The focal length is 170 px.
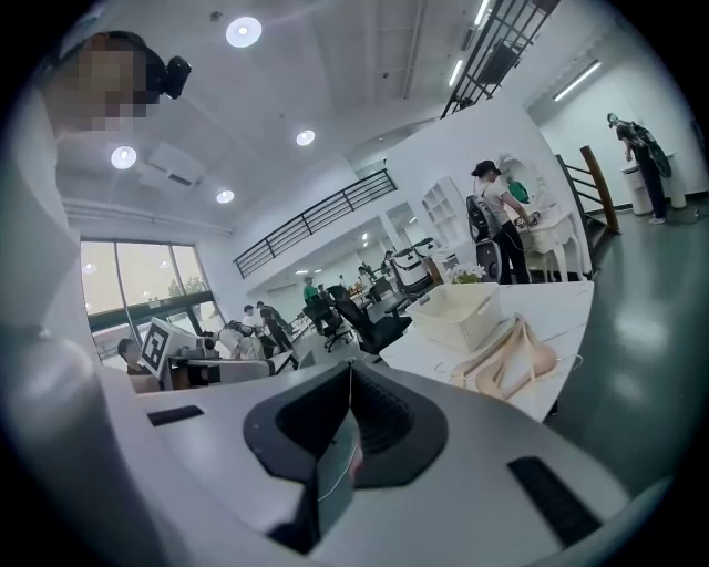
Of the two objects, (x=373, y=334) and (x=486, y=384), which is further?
(x=373, y=334)

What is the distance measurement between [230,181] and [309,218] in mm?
2609

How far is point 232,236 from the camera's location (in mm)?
5005

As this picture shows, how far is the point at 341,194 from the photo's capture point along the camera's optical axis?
4.74 m

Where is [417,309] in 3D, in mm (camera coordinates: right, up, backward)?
(317, -144, -800)

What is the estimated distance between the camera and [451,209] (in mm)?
2656

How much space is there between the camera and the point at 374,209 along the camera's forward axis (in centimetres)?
470.6

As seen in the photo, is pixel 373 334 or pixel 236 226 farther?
pixel 236 226

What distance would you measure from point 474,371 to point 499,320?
246mm

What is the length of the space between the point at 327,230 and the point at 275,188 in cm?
230.3

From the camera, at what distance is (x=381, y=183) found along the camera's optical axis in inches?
183.95

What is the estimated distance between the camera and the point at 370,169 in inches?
184.20

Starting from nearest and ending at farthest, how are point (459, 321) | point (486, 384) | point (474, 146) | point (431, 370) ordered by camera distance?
point (486, 384)
point (459, 321)
point (431, 370)
point (474, 146)

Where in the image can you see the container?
(464,313)

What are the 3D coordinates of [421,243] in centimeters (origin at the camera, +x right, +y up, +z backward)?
(178.5, 99.6, -416.5)

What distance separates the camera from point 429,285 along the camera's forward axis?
3819 mm

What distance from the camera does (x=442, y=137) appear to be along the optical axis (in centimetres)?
196.3

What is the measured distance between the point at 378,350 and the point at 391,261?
2.98 meters
